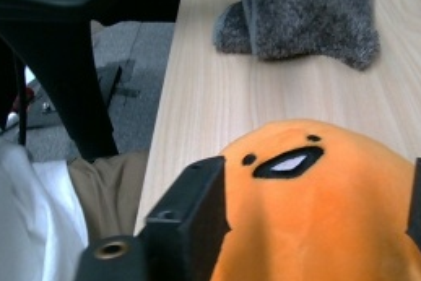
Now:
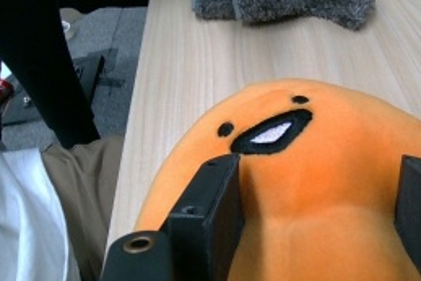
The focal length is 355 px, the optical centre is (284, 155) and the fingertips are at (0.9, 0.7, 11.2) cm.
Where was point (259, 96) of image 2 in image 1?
[278, 133]
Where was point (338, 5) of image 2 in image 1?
[346, 47]
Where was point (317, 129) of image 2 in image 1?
[328, 162]
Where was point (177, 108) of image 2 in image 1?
[196, 134]
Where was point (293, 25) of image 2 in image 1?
[304, 62]
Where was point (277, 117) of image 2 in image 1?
[293, 151]
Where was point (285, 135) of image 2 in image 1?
[300, 165]
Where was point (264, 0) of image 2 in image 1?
[278, 40]
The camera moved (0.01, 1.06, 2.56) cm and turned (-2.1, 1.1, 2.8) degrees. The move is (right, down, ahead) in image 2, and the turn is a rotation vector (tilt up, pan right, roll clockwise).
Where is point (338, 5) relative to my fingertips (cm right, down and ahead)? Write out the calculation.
Match in image 1: (346, 47)
Lens distortion: small
Corrected for the turn = (346, 47) rotated by (2.1, -1.1, -2.8) degrees = (334, 30)
Parallax in y = 30 - 5 = 25 px
Pixels from centre = 30 - 155 = -125 px
Depth = (focal length * move down - pixels from centre * move ahead) / parallax = (355 * 1.06 - (-125) * 2.56) / 25 = (376.3 - (-320)) / 25 = 696.3 / 25 = 27.9 cm
Right of the camera: about 4.3 cm
Down from the camera: about -11.9 cm
Offset = (right, down, depth) - fingertips = (4.3, -11.9, 27.9) - (0.9, 0.7, 11.2) = (3.4, -12.6, 16.7) cm
Is that point where the fingertips would close? no
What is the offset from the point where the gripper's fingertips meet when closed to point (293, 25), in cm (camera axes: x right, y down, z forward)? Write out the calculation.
Match in image 1: (304, 62)
Lens distortion: small
Corrected for the turn = (304, 62) rotated by (2.1, -1.1, -2.8) degrees = (292, 47)
Parallax in y = 47 - 25 = 22 px
Pixels from centre = 47 - 155 = -108 px
Depth = (focal length * move down - pixels from centre * move ahead) / parallax = (355 * 1.06 - (-108) * 2.56) / 22 = (376.3 - (-276.48)) / 22 = 652.78 / 22 = 29.7 cm
Right of the camera: about 0.8 cm
Down from the camera: about -11.0 cm
Offset = (right, down, depth) - fingertips = (0.8, -11.0, 29.7) - (0.9, 0.7, 11.2) = (-0.1, -11.7, 18.5) cm
Is that point where the fingertips would close? no
